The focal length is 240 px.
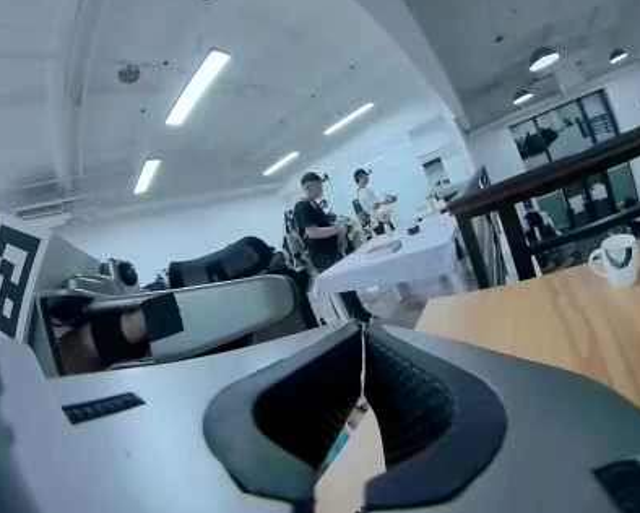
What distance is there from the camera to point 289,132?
16.893 feet

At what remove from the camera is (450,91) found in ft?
7.970

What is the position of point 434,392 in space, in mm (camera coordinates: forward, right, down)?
(70, 34, 44)

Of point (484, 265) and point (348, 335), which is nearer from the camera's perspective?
point (348, 335)

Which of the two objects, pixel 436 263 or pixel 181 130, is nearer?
pixel 436 263

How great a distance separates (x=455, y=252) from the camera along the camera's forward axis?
3.956ft

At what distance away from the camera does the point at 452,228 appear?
4.591 ft

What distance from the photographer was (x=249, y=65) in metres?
2.737

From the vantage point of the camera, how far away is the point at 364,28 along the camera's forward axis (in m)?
2.446

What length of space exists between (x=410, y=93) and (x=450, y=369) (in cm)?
513.5

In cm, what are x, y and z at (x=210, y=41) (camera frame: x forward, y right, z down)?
(211.6, -140.6, -235.5)

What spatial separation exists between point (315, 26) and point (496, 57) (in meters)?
3.441

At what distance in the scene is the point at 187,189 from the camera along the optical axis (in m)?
4.985

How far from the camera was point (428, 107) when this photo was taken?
3.793 metres

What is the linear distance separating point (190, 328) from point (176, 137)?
4.797 metres

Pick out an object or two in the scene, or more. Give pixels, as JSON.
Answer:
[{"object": "white mug", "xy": [614, 260]}]

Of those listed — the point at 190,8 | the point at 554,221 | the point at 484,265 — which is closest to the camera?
the point at 484,265

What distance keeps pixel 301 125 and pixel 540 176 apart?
5299 millimetres
